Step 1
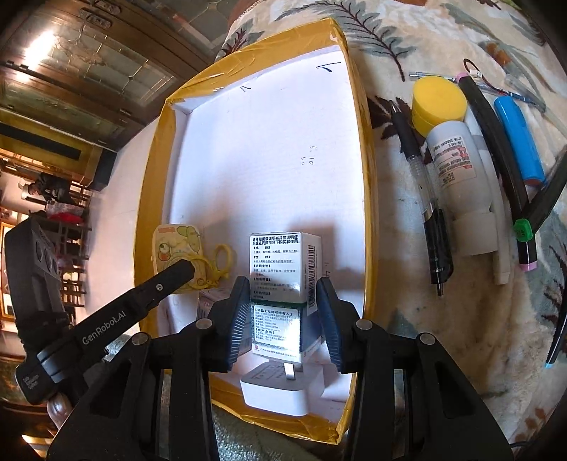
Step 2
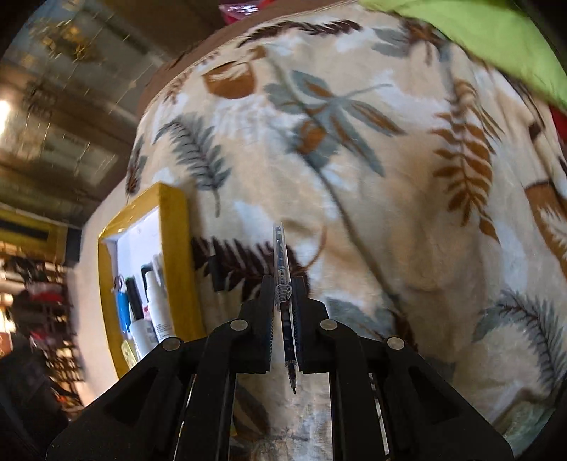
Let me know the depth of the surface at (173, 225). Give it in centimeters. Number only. 21.4
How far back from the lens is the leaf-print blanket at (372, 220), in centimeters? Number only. 16.1
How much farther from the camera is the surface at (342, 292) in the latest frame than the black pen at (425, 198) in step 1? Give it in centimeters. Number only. 4.7
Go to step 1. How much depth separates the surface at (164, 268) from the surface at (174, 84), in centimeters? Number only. 91.2
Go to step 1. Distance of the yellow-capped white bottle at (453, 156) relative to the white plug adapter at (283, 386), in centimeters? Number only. 16.3
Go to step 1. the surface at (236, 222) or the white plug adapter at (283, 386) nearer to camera white plug adapter at (283, 386)
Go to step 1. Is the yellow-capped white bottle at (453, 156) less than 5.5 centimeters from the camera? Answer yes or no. no
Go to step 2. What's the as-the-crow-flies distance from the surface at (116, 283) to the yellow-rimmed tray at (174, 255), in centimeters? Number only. 22.3
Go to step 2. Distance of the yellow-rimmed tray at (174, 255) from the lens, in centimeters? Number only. 20.3
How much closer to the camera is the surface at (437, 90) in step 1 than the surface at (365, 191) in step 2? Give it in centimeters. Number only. 7.6
